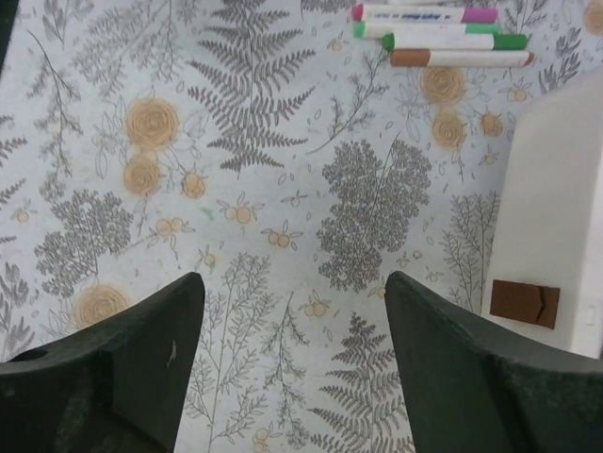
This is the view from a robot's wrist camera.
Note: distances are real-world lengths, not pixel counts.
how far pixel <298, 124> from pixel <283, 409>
22.4 cm
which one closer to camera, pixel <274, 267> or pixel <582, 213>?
pixel <582, 213>
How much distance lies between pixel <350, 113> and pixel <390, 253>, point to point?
11.7 cm
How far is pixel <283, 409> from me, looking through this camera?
31.4 cm
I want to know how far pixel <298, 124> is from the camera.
32.5 cm
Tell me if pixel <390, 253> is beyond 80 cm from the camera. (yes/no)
no
